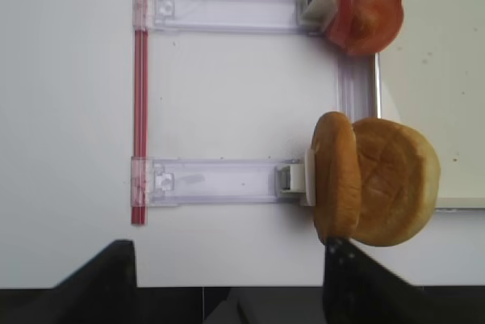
Question: Along the approach axis only, how far from the fingertips to the red strip seen at x=140, y=120?
A: 99mm
B: 205mm
C: 143mm
D: 294mm
Answer: B

Question: Sideways distance, fingertips to the red strip seen at x=140, y=120?
A: 68mm to the right
B: 68mm to the left
Answer: B

